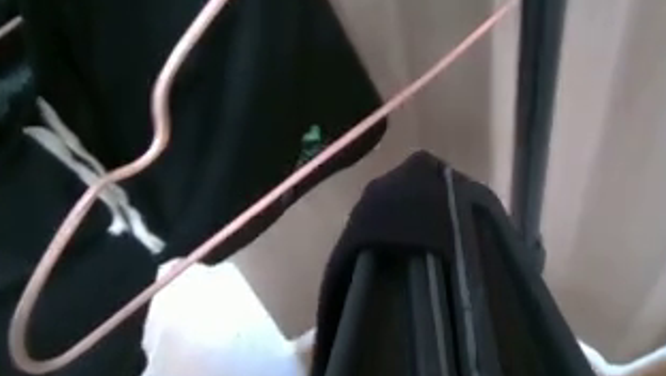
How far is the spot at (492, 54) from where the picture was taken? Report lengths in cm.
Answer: 63.2
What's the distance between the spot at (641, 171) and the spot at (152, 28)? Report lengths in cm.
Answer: 59.2
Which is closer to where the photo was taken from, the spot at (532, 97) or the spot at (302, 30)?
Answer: spot at (532, 97)
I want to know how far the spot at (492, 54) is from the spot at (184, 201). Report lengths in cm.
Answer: 30.5
